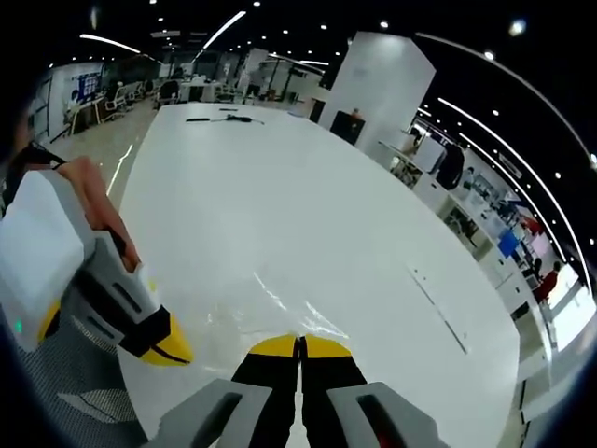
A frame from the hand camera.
Pick the nearer of pixel [140, 293] and pixel [420, 343]. Answer: That would be pixel [140, 293].
280 in — is pixel [292, 102] closer than that to the camera? Write 1 for yes and 0 for no. Answer: 1
Can you tell if pixel [283, 239] is more than 30 in away from the camera? Write 1 for yes and 0 for no. Answer: 0
Which is closer to where the photo was taken from, pixel [291, 354] or pixel [418, 325]? Answer: Pixel [291, 354].
In this photo, does pixel [198, 238] lie less than 6 in from the point the shot was taken from? Write 1 for yes and 0 for no. Answer: 0
how far apart pixel [140, 293] and pixel [420, 343] Answer: It comes to 16.5 in.
